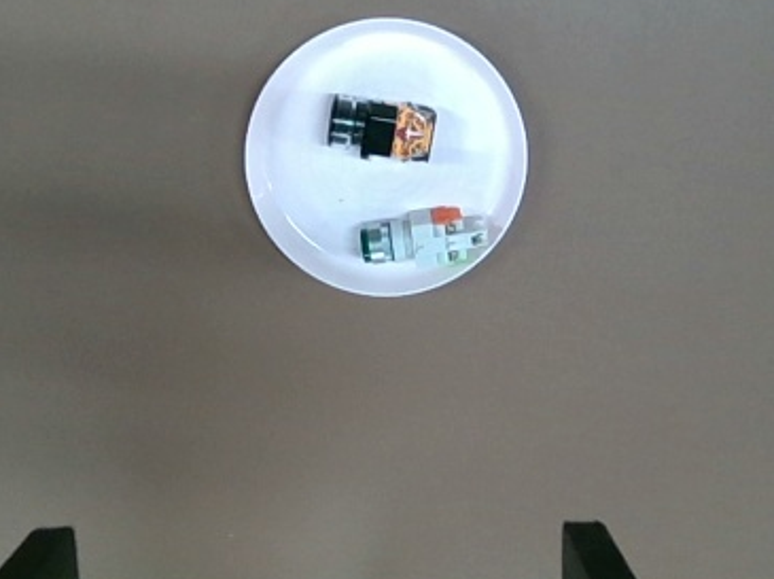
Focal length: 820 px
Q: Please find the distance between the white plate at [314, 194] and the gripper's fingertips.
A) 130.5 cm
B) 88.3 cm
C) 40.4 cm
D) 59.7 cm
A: C
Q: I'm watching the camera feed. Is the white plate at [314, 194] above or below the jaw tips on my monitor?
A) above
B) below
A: A
